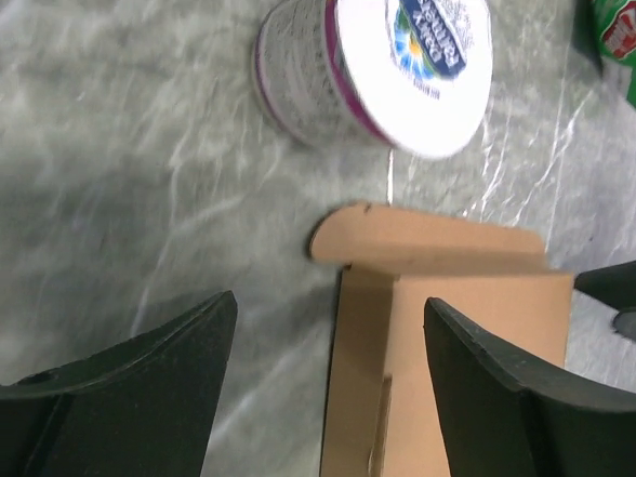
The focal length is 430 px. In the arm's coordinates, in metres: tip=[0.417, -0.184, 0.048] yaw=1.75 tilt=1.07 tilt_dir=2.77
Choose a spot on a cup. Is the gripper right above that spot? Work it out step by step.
Cup: pixel (379, 68)
Where the gripper would land: (275, 295)
Offset right in the image: about -0.011 m (measured parallel to the ground, though from here the point appears right of the landing spot)
Offset up in the image: about 0.070 m
Image right, in the arm's axes = (cos(yaw), sin(yaw)) = (cos(1.75), sin(1.75)) = (-0.178, 0.984)
Image up, in the arm's axes = (-sin(yaw), cos(yaw)) = (-0.984, -0.178)
Move = offset right * image right + offset up * image up = -0.011 * (-0.178, 0.984) + 0.070 * (-0.984, -0.178) = (-0.067, -0.023) m
New position = tip + move = (0.417, -0.184) + (-0.067, -0.023) = (0.350, -0.207) m
Length of the move = sqrt((-0.067)^2 + (-0.023)^2) = 0.071 m
Lined up (within 0.02 m)? 0.071 >= 0.02, so no
